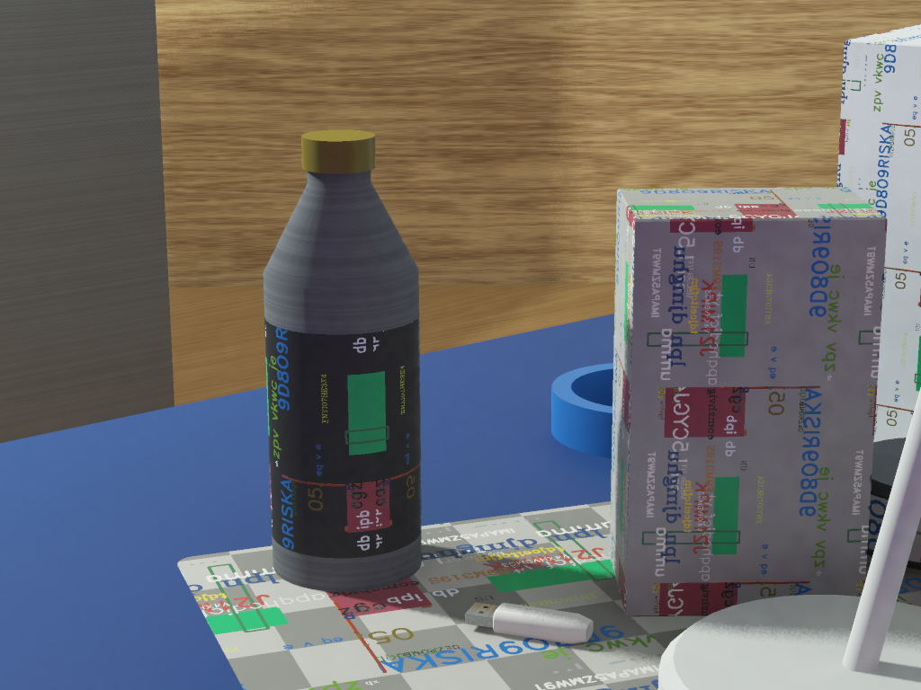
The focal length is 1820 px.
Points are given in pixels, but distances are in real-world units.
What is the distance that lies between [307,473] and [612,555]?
5.40 inches

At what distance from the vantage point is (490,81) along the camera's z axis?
4.109 m

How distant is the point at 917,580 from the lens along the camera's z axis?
76.6cm

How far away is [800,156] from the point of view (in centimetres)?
418.0

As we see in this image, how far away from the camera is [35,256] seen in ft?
6.557

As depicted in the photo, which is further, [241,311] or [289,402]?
[241,311]

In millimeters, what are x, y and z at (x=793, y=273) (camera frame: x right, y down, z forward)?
(127, -27, 694)

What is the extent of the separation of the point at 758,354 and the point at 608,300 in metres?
3.385

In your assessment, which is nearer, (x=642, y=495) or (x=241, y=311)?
(x=642, y=495)

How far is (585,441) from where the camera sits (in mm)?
924

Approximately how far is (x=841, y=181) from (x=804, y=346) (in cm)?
18.4

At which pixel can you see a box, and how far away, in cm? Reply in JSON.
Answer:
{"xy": [743, 394], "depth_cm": 70.7}

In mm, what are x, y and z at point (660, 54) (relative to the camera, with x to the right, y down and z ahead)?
(452, -657, 4106)

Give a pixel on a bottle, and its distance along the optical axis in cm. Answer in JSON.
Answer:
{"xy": [343, 380], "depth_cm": 73.2}

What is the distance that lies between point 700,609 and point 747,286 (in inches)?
5.29

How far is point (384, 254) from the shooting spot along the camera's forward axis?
2.401 ft

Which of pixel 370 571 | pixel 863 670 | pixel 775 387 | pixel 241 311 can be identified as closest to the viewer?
pixel 863 670

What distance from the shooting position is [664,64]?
13.491 ft

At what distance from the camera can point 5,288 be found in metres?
1.985
